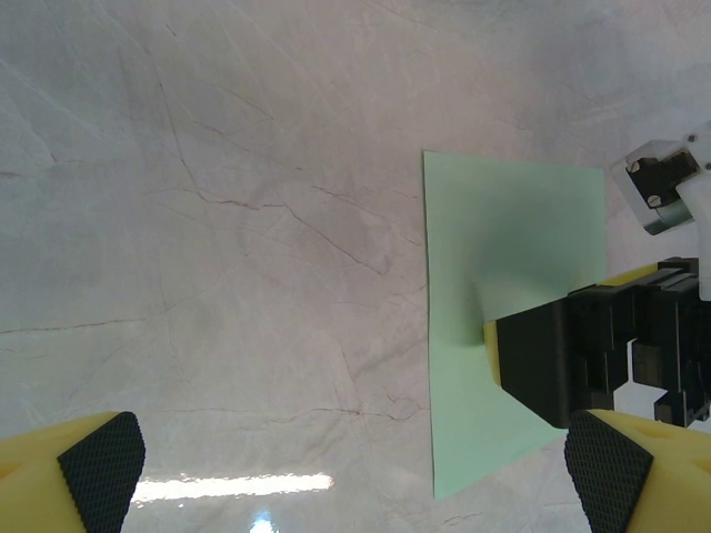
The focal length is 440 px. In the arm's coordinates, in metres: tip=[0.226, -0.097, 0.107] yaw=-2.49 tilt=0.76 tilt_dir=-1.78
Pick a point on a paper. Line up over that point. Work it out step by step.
Paper: pixel (517, 228)
Spot straight below the gripper: (212, 361)
Gap right in the picture ≈ 0.189 m
Gap up in the picture ≈ 0.060 m
Picture right, in the arm's axes = (cos(yaw), sin(yaw)) = (cos(-2.49), sin(-2.49)) = (-0.795, -0.606)
Picture up, in the arm's axes = (-sin(yaw), cos(yaw)) = (0.606, -0.795)
Move = gap right × picture right + gap up × picture up = 0.189 × (-0.795, -0.606) + 0.060 × (0.606, -0.795) = (-0.114, -0.162) m
New position = tip + move = (0.226, -0.097) + (-0.114, -0.162) = (0.112, -0.259) m
Length of the move = √((-0.114)² + (-0.162)²) = 0.198 m
Lined up before moving (within 0.02 m)? 0.198 ≥ 0.02, so no
